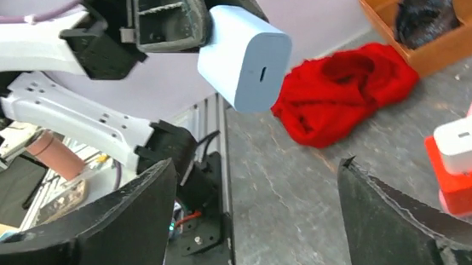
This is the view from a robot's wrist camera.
Question: How far away along the pointing direction is the red cloth @ (343, 85) from the gripper fingertips? A rough figure will do.
Answer: 31 cm

Question: My fingers vs the red cloth @ (343, 85): how far apart, left to right? A rough figure will do.
Answer: 13 cm right

